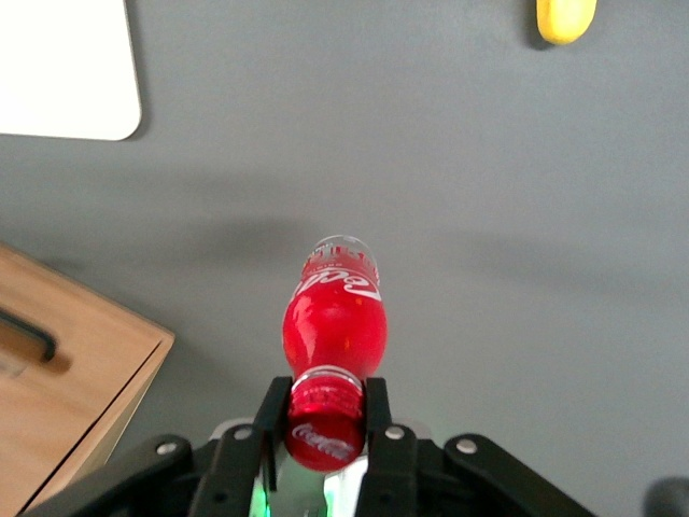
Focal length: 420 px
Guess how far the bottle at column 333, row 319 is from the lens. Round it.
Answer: 0.16 metres
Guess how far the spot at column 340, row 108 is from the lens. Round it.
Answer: 0.46 metres
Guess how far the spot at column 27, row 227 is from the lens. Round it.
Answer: 0.53 metres
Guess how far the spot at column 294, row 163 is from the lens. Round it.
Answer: 0.49 metres
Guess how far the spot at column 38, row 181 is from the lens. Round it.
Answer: 0.50 metres
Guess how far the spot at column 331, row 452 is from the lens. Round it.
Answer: 0.12 metres
